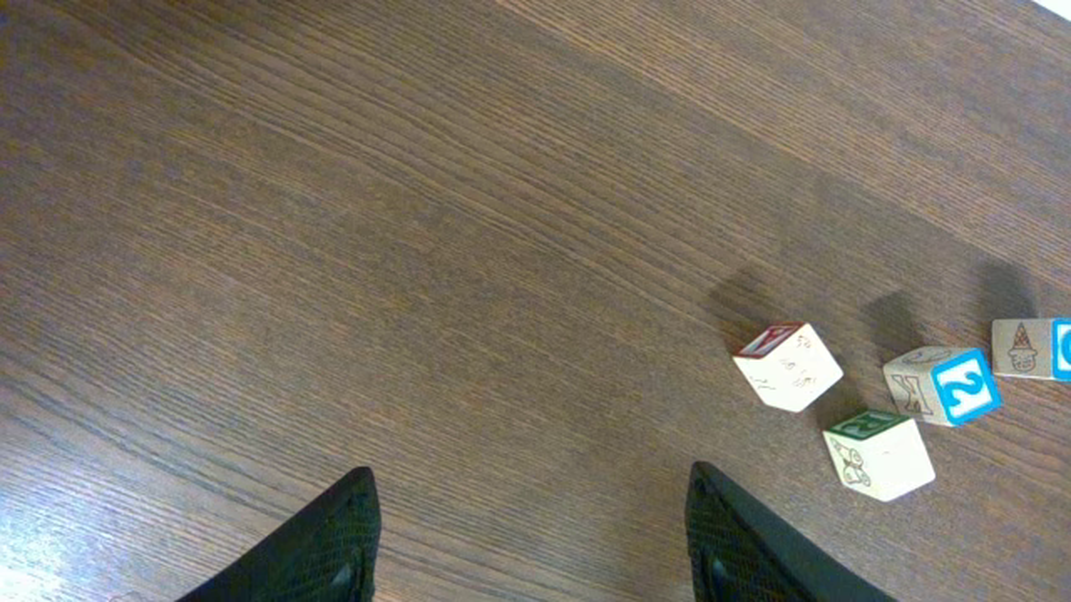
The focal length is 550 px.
What's the actual width across the numbered cube located at <787, 362>? [cm] Roughly is fine. Answer in JSON.
=> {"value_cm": 4}
